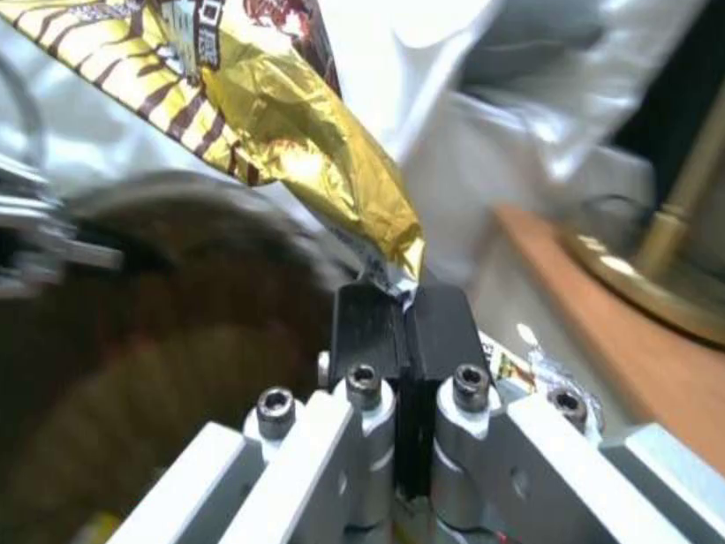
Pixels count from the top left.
- Estimate, in the real 3D scene, the distance from the point at (479,289) to the point at (682,401).
[A] 0.576 m [B] 0.294 m
- [B] 0.294 m
- So how far away from us is the point at (706,300) in this picture?
[A] 0.417 m [B] 0.730 m
- [A] 0.417 m
- quick q: the point at (676,378) under 0.7 m from the cam?
[A] No [B] Yes
- [B] Yes
